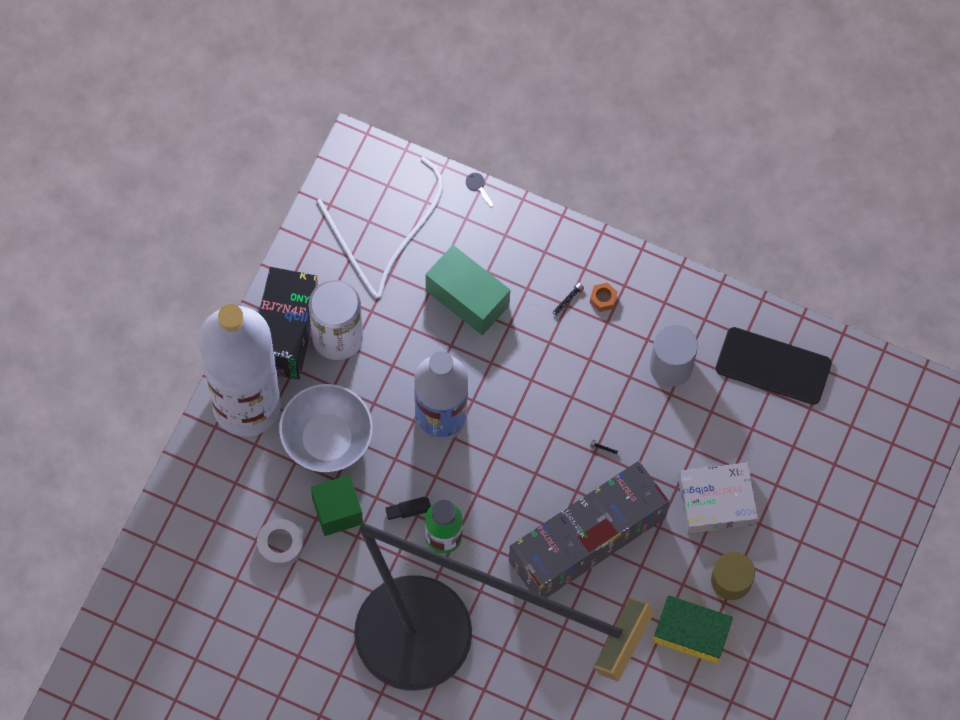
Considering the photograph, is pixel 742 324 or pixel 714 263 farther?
pixel 714 263

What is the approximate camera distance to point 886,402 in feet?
12.524

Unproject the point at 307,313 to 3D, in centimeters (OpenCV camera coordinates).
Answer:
(-22.1, -6.0, 377.3)

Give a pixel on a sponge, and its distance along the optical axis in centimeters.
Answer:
(692, 629), 367.3 centimeters

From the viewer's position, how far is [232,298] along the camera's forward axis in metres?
4.787

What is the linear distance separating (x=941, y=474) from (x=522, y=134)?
133.7cm

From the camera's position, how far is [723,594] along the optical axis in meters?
3.707

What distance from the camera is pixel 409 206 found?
3.908 meters

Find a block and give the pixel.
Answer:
[467,289]

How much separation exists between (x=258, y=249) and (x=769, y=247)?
2.747 ft

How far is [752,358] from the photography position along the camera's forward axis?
3.828 metres

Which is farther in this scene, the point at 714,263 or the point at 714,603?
the point at 714,263

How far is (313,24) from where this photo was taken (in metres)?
4.966

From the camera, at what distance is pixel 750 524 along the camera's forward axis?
3748 mm

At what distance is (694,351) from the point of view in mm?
3755

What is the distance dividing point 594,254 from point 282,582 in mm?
604

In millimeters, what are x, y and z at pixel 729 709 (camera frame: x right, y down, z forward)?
(311, 436, 3670)

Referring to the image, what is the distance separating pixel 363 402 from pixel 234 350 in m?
0.270

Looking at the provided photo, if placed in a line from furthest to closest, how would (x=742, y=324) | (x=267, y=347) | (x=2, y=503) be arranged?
(x=2, y=503) → (x=742, y=324) → (x=267, y=347)
